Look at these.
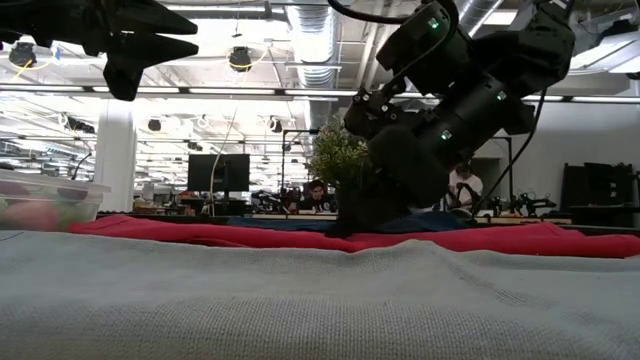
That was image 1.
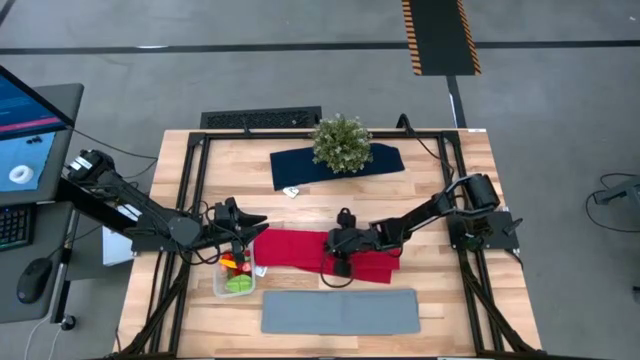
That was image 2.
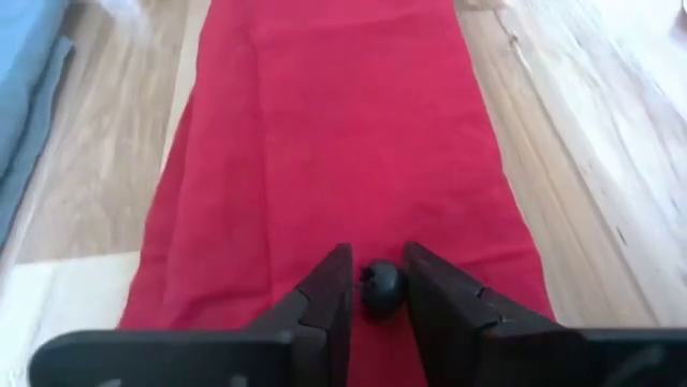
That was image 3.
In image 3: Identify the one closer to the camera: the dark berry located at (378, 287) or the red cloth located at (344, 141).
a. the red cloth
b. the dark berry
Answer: b
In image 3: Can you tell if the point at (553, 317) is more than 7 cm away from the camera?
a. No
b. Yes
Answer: b
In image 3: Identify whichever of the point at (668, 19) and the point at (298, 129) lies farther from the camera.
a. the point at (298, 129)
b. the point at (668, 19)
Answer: b
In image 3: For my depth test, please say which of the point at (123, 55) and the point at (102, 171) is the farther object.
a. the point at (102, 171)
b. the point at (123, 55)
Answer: b
